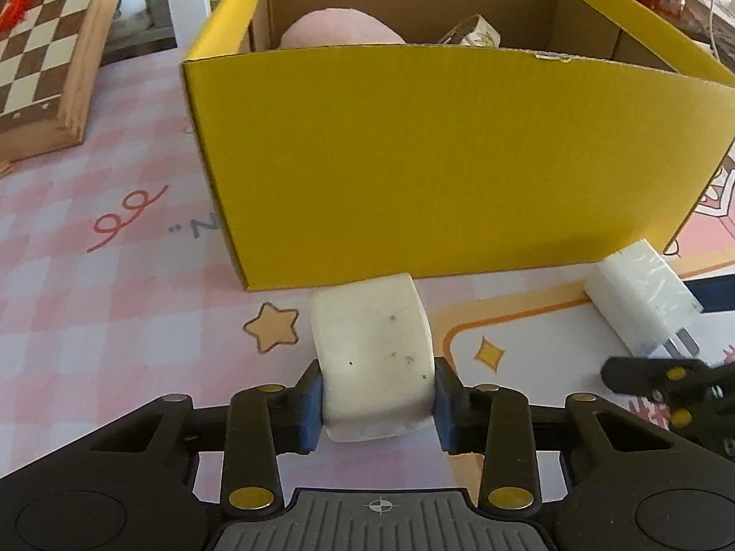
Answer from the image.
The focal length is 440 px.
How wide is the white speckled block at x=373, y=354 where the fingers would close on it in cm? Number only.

3.5

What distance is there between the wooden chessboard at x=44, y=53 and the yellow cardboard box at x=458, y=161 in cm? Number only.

33.6

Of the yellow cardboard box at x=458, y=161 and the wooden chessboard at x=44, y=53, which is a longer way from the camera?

wooden chessboard

